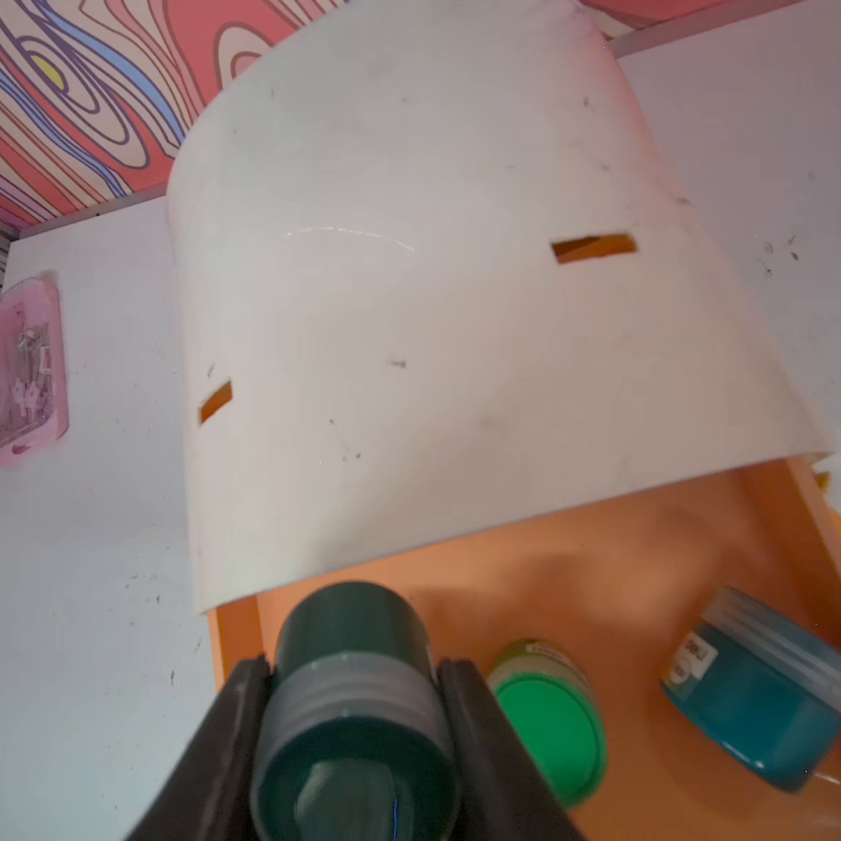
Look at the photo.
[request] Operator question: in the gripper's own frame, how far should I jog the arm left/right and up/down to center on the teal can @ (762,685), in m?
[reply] Right: 0.100 metres, down: 0.020 metres
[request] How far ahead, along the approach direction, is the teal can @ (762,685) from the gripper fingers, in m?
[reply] Approximately 0.016 metres
